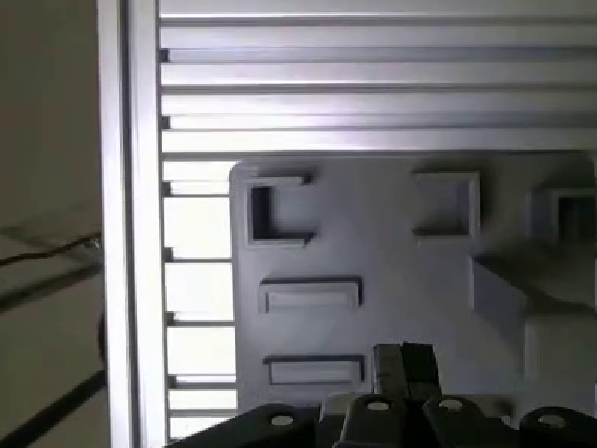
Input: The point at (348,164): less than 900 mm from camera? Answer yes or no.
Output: yes
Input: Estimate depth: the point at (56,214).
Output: approximately 1197 mm
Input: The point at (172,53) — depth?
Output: approximately 361 mm
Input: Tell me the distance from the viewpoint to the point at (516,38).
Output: approximately 340 mm
